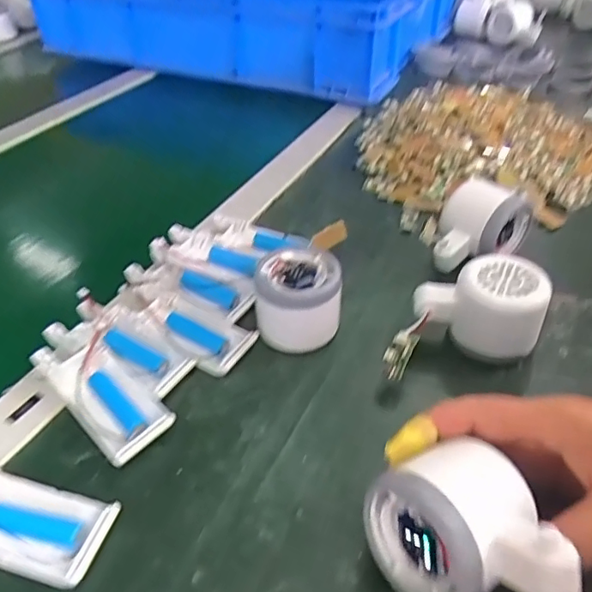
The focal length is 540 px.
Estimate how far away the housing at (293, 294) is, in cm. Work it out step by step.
Endpoints: (297, 248), (297, 354)
Physical span ≈ 7.5 cm
Span in the image = 354 − 248 = 106 px
Depth = focal length × physical span / span in the image = 540 × 7.5 / 106 = 38.2 cm
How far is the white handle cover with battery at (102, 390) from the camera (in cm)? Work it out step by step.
Endpoints: (43, 347), (133, 457)
Physical span ≈ 9.1 cm
Span in the image = √((133 − 43)² + (457 − 347)²) = 142 px
Depth = focal length × physical span / span in the image = 540 × 9.1 / 142 = 34.6 cm
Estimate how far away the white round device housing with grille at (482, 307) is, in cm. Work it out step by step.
Endpoints: (413, 301), (550, 301)
Physical span ≈ 9.5 cm
Span in the image = 550 − 413 = 137 px
Depth = focal length × physical span / span in the image = 540 × 9.5 / 137 = 37.4 cm
